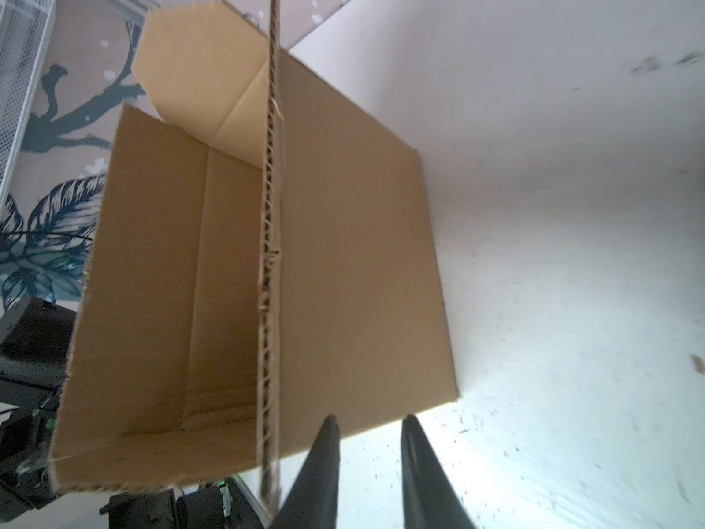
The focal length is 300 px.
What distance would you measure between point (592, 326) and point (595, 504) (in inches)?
3.90

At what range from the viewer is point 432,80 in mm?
315

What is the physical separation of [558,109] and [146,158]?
319 millimetres

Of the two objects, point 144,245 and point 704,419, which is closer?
point 704,419

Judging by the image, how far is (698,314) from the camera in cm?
15.1

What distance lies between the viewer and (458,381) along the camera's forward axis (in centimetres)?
24.4

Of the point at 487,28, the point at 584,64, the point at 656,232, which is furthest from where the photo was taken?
the point at 487,28

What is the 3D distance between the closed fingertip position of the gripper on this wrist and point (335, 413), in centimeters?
6.1

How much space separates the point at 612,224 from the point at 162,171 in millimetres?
329

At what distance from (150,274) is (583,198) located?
0.314m

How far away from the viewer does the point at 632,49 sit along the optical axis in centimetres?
18.9

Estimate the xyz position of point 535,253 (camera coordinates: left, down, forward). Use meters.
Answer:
(-0.139, -0.008, 0.215)

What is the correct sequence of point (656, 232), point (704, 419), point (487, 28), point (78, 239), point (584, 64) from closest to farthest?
1. point (704, 419)
2. point (656, 232)
3. point (584, 64)
4. point (487, 28)
5. point (78, 239)

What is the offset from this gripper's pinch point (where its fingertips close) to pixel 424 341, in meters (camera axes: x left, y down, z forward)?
(-0.051, 0.006, 0.133)

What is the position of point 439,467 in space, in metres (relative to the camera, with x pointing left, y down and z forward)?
(-0.021, 0.045, 0.070)

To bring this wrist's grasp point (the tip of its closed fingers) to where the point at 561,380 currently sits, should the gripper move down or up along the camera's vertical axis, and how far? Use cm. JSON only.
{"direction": "down", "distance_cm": 2.4}

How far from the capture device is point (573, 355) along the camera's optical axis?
189 mm

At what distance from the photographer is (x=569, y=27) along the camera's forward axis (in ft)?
0.727

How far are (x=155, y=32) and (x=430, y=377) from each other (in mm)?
282

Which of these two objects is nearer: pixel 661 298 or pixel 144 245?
pixel 661 298

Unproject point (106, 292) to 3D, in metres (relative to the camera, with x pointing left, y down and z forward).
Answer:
(0.161, 0.017, 0.206)

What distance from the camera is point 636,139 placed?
18.1 centimetres

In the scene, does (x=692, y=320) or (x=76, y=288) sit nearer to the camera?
(x=692, y=320)

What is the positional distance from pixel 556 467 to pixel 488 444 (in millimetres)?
44

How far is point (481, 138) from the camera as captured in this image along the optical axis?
26.2cm

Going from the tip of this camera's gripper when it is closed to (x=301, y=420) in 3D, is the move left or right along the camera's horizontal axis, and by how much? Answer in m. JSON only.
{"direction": "left", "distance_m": 0.027}

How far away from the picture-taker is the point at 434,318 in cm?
24.7
